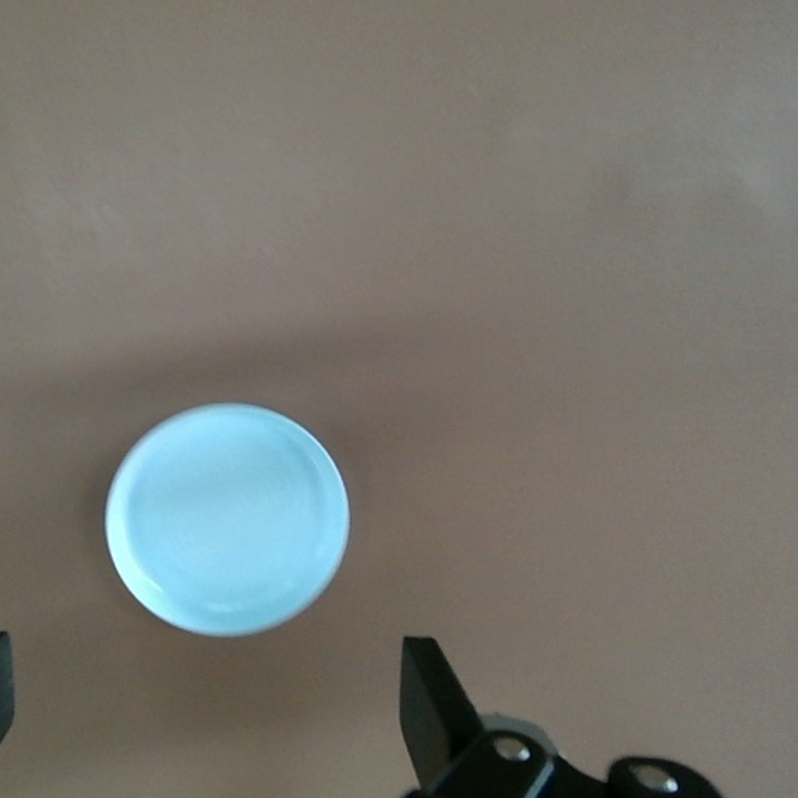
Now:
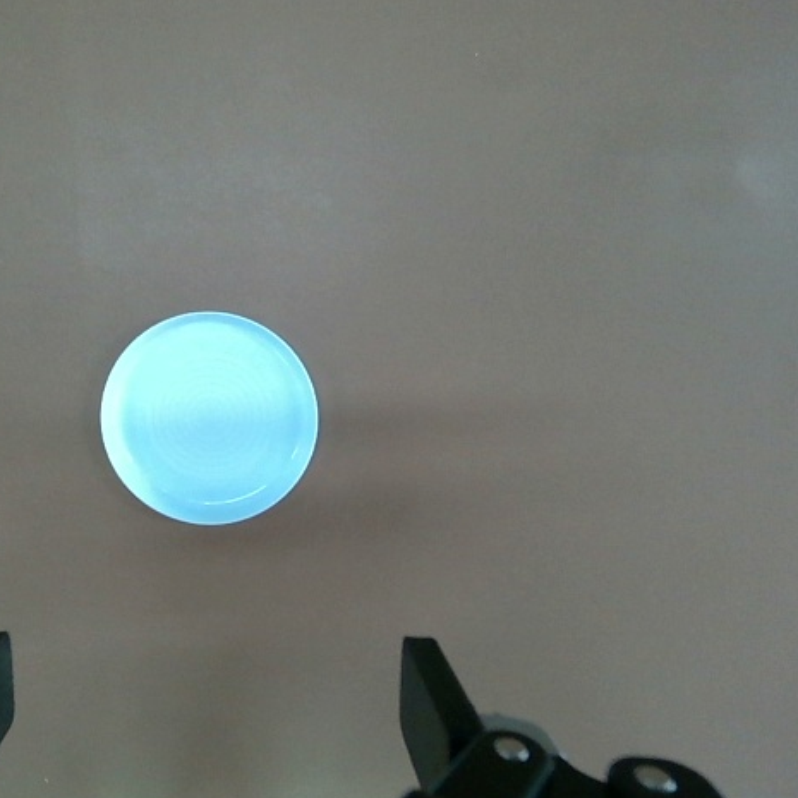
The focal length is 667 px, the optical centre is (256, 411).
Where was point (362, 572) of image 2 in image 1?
hidden
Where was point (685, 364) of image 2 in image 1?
[713, 393]
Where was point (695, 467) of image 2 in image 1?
[731, 495]
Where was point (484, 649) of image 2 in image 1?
[539, 710]
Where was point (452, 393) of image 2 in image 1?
[482, 455]
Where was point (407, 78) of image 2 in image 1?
[403, 124]
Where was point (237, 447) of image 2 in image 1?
[260, 544]
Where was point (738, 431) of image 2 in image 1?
[770, 453]
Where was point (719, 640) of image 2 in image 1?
[768, 663]
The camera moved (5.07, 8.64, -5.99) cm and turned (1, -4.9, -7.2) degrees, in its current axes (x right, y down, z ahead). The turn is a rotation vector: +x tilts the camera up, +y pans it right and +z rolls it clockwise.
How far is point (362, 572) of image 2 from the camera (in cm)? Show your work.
In image 1: hidden, so can't triangulate
Depth by eye ~ 60.8 cm
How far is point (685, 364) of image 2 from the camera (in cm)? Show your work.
In image 1: (713, 393)
Lens distortion: small
With the camera's turn undone = (713, 393) rotated by (-1, 4.9, 7.2) degrees = (800, 469)
Shift in x = 800 - 685 = 115 px
Pixels from centre = 800 - 256 = 544 px
Depth = (focal length * move right - pixels from centre * move ahead) / shift = (667 * 5.07 - 544 * (-5.99)) / 115 = (3381.69 - (-3258.56)) / 115 = 6640.25 / 115 = 57.7 cm
